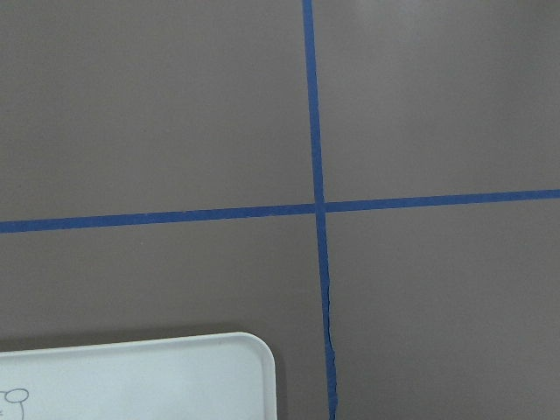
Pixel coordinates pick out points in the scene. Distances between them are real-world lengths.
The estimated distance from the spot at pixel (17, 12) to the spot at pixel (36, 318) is 27.6 centimeters.
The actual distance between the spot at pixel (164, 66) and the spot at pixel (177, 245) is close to 17.0 centimeters.
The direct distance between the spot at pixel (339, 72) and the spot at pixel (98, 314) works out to 33.1 centimeters.
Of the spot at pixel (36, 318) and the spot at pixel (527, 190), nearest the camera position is the spot at pixel (36, 318).
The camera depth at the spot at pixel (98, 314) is 37.0 centimeters.
